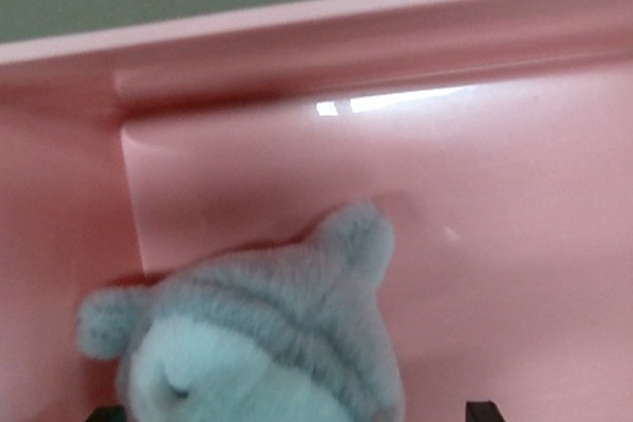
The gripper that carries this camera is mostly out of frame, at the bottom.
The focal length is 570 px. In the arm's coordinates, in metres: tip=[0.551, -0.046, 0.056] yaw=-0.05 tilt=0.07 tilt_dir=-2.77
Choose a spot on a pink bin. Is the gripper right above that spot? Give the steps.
Pink bin: pixel (303, 12)
Where the gripper would land: (296, 413)
Error right in the picture: about 0.009 m
Error up in the picture: about 0.103 m
Picture right, in the arm's axes = (cos(yaw), sin(yaw)) = (cos(-0.05), sin(-0.05)) = (0.999, -0.050)
Picture up, in the arm's axes = (-sin(yaw), cos(yaw)) = (0.050, 0.999)
Move = error right * picture right + error up * picture up = 0.009 * (0.999, -0.050) + 0.103 * (0.050, 0.999) = (0.014, 0.102) m
New position = tip + move = (0.551, -0.046) + (0.014, 0.102) = (0.565, 0.056) m
Distance to move = sqrt(0.014^2 + 0.102^2) = 0.103 m
Lined up (within 0.02 m)? 0.103 >= 0.02, so no
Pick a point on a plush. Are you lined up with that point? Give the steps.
Plush: pixel (259, 397)
Where the gripper would land: (296, 413)
Error right in the picture: about -0.007 m
Error up in the picture: about 0.013 m
Picture right, in the arm's axes = (cos(yaw), sin(yaw)) = (cos(-0.05), sin(-0.05)) = (0.999, -0.050)
Picture up, in the arm's axes = (-sin(yaw), cos(yaw)) = (0.050, 0.999)
Move = error right * picture right + error up * picture up = -0.007 * (0.999, -0.050) + 0.013 * (0.050, 0.999) = (-0.006, 0.013) m
New position = tip + move = (0.551, -0.046) + (-0.006, 0.013) = (0.545, -0.033) m
Distance to move = sqrt((-0.006)^2 + 0.013^2) = 0.014 m
Lined up (within 0.02 m)? 0.014 < 0.02, so yes
